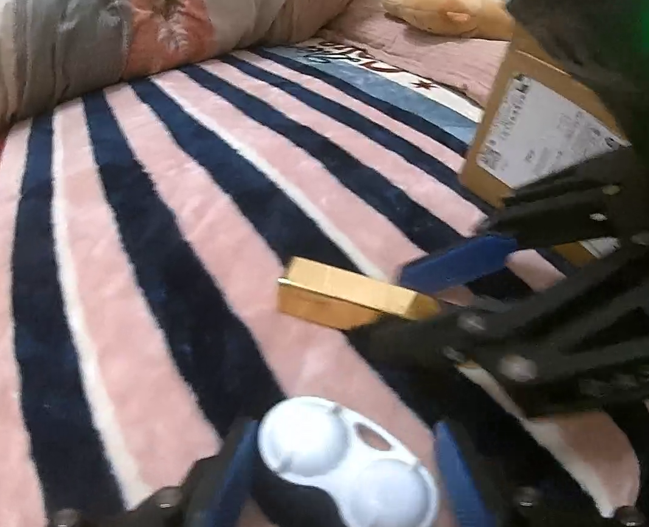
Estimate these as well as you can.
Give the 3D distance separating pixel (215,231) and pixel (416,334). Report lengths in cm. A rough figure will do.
Around 12 cm.
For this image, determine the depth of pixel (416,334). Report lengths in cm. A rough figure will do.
About 12 cm from the camera.
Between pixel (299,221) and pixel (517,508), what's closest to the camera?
Closer: pixel (517,508)
